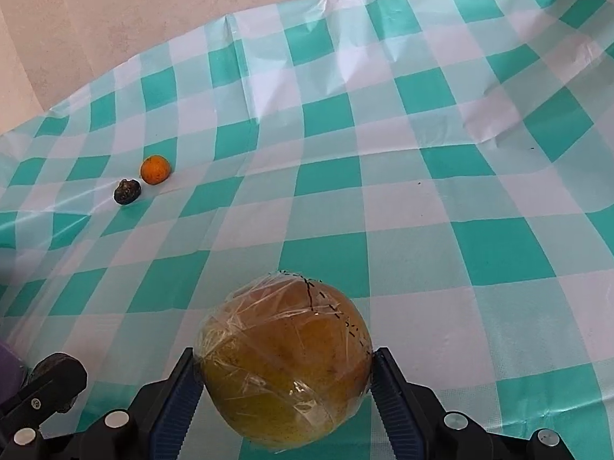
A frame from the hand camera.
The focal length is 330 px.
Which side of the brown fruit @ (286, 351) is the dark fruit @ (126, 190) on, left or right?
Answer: Left
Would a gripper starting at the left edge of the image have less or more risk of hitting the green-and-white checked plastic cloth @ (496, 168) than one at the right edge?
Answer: Less
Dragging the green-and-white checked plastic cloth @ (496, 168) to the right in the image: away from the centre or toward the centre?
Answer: Away from the centre
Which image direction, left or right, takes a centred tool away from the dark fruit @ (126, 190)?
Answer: Right
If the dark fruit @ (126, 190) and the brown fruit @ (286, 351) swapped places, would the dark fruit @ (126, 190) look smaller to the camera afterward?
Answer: No
